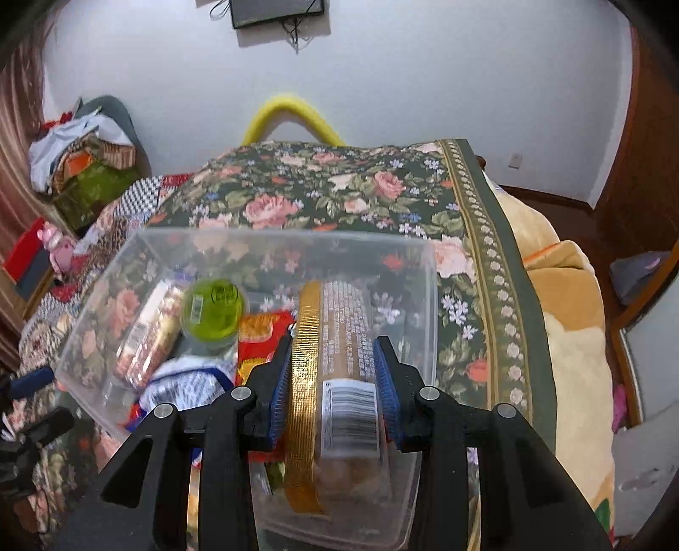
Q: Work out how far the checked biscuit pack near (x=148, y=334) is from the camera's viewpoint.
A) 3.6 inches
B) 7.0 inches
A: B)
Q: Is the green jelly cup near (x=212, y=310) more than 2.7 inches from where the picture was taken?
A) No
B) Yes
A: B)
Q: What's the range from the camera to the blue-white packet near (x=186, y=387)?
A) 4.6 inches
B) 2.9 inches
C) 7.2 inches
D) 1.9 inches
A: A)
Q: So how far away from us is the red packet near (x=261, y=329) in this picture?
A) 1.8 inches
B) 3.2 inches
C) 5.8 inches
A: C)
